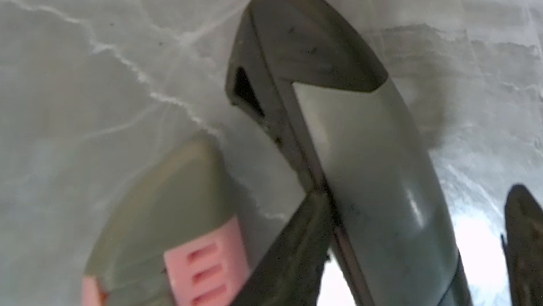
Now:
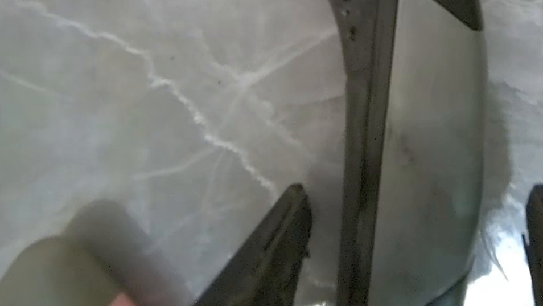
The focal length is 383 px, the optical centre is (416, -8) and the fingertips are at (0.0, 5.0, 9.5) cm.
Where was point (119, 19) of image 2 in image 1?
out of view
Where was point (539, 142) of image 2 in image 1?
[459, 73]
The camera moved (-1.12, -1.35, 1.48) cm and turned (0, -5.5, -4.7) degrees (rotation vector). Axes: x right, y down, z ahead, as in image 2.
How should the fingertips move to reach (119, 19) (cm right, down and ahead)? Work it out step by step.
Same point in image 1: out of view, so can't triangulate
Depth by eye: about 9.4 cm
Right of the camera = (x - centre x) * depth / focal length = (119 - 416) * 9.4 / 383 = -7.3 cm
Down from the camera = (y - centre y) * depth / focal length = (19 - (-8)) * 9.4 / 383 = 0.7 cm
From the fingertips = (right, down, depth) - fingertips = (-7.3, 0.7, 9.4) - (0.0, 5.0, 9.5) = (-7.3, -4.3, -0.1) cm
If I closed now, would that point be between the fingertips? no
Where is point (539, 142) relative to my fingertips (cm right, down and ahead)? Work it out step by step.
Same point in image 1: (459, 73)
Lens distortion: small
Without the rotation = (459, 73) rotated by (0, 5.5, 4.7) degrees = (490, 79)
Disparity in y = 79 - 142 = -63 px
Pixels from centre = 79 - (-8) = 87 px
Depth = (focal length * move down - pixels from centre * move ahead) / disparity = (383 * (-1.35) - 87 * 1.48) / (-63) = (-517.05 - 128.76) / (-63) = -645.81 / (-63) = 10.3 cm
Right of the camera: about 3.3 cm
Down from the camera: about 3.8 cm
From the fingertips = (right, down, depth) - fingertips = (3.3, 3.8, 10.3) - (0.0, 5.0, 9.5) = (3.3, -1.2, 0.8) cm
If I closed now, would that point be between the fingertips? maybe
